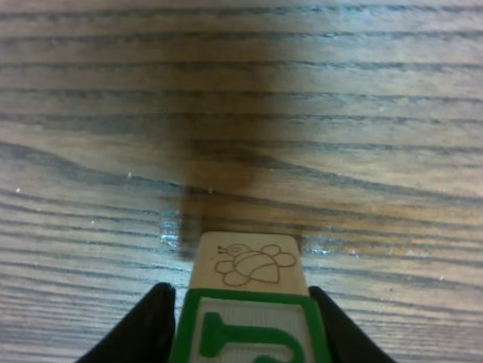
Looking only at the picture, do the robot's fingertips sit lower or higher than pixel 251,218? Lower
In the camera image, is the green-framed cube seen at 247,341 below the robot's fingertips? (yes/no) Yes
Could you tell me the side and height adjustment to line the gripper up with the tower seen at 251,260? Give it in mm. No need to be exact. 1 millimeter right, 13 millimeters up
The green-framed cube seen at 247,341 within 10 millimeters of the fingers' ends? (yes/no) No
